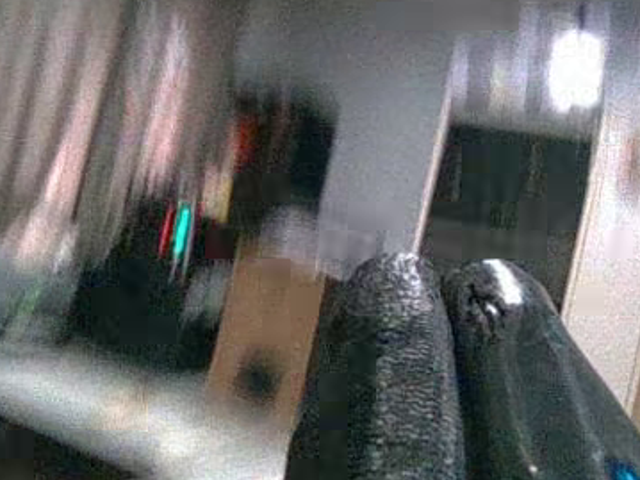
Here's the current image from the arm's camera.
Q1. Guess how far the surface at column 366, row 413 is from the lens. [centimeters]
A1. Depth: 6.2 cm.

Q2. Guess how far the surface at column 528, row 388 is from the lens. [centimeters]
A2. Depth: 6.4 cm.

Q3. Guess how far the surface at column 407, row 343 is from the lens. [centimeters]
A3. Depth: 7.0 cm.

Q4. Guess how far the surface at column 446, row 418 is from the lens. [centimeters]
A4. Depth: 6.2 cm.

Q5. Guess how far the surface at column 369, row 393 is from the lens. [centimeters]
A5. Depth: 6.4 cm.

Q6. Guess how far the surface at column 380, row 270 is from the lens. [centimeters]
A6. Depth: 8.4 cm.

